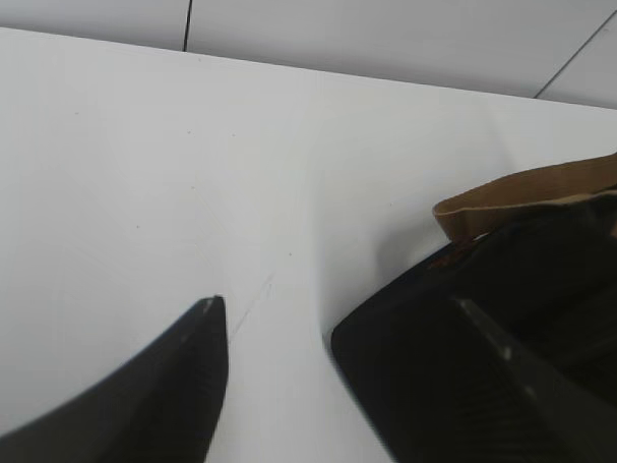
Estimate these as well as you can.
Relative to the jaws, the side-to-side position of the bag located at (569, 270) is 3.2 in right.
